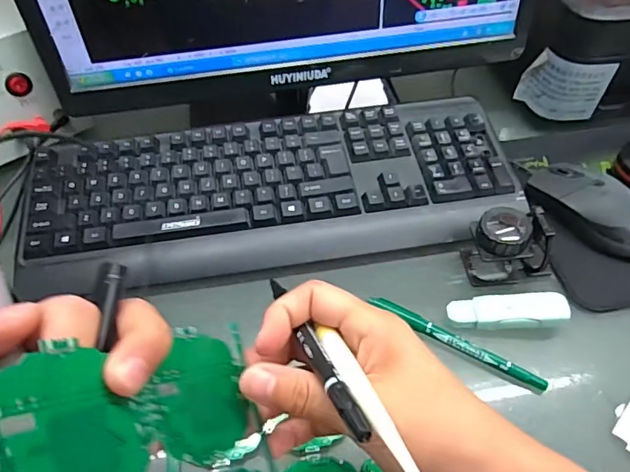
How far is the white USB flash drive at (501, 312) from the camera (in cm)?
37.1
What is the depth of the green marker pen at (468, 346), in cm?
36.4
